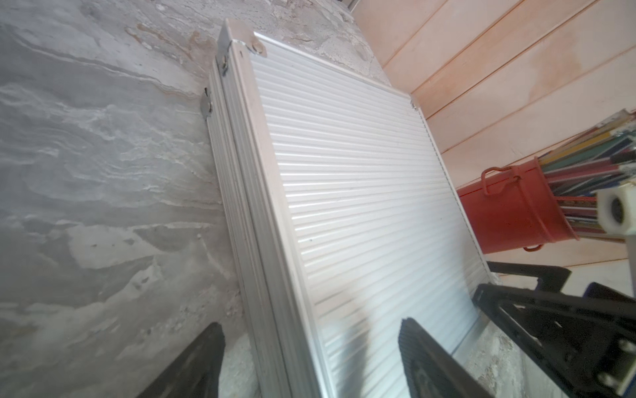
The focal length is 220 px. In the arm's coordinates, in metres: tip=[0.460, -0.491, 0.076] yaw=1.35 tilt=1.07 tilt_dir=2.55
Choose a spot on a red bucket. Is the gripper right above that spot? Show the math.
Red bucket: pixel (511, 206)
Where the gripper would land: (312, 330)
Gap right in the image ≈ 0.248 m
Gap up in the image ≈ 0.114 m
Image right, in the arm's axes = (cos(yaw), sin(yaw)) = (cos(1.35), sin(1.35)) = (0.219, 0.976)
Image up, in the arm's axes = (-sin(yaw), cos(yaw)) = (-0.976, 0.219)
Move = gap right × image right + gap up × image up = 0.248 × (0.219, 0.976) + 0.114 × (-0.976, 0.219) = (-0.057, 0.267) m
Target = tip + move = (0.460, -0.491) + (-0.057, 0.267) = (0.403, -0.224) m
Distance to move = √((-0.057)² + 0.267²) = 0.273 m
Lined up (within 0.02 m)? 0.273 ≥ 0.02, so no
